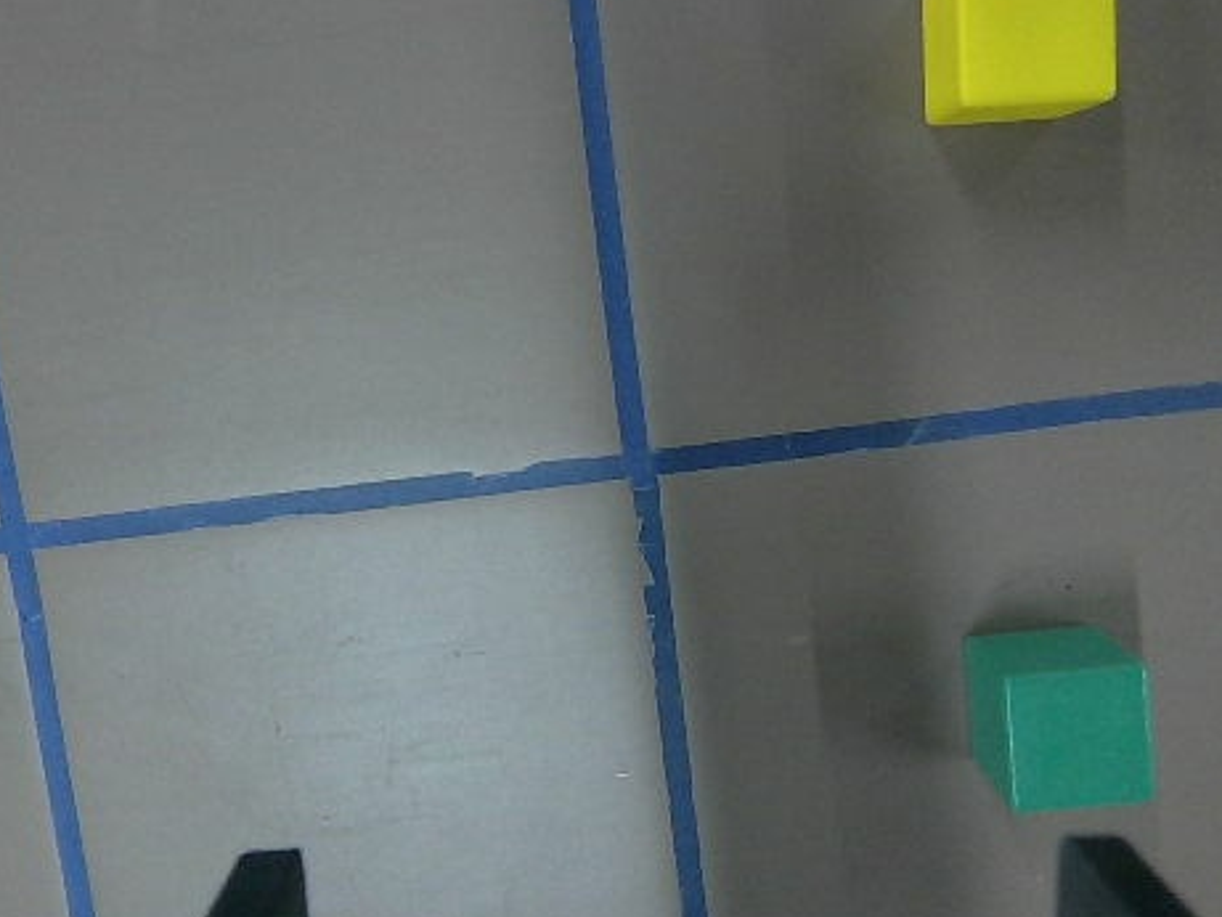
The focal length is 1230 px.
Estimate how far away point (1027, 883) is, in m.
0.474
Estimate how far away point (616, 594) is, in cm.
46.5
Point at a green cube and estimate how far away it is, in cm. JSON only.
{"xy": [1061, 716], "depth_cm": 41.6}
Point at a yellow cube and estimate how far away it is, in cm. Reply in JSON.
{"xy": [1021, 19], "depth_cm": 38.8}
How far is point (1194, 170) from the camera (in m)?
0.440
